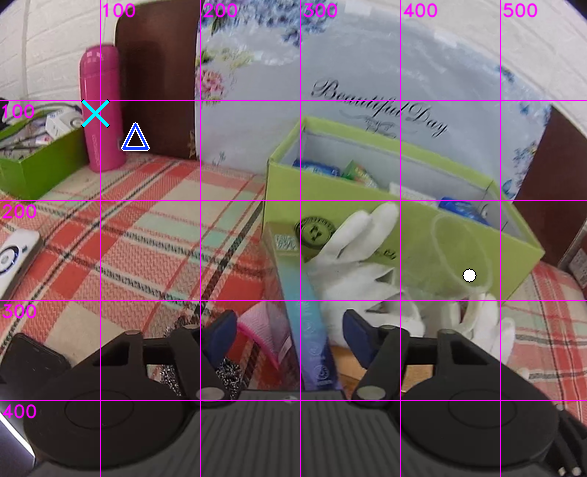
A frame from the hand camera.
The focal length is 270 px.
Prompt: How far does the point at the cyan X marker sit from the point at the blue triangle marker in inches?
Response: 4

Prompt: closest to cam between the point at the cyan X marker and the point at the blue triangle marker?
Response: point at the cyan X marker

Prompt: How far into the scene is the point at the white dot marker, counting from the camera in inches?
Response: 7

